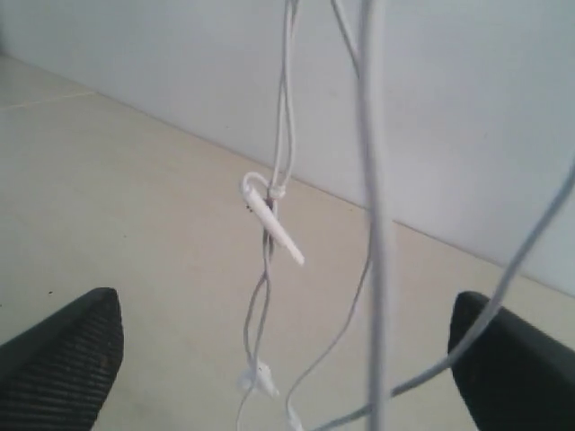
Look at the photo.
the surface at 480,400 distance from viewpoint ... 10.4 centimeters.
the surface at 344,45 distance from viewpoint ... 47.4 centimeters.
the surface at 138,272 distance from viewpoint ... 41.3 centimeters.
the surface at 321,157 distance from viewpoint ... 55.5 centimeters.
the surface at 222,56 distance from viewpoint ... 60.0 centimeters.
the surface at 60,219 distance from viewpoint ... 47.9 centimeters.
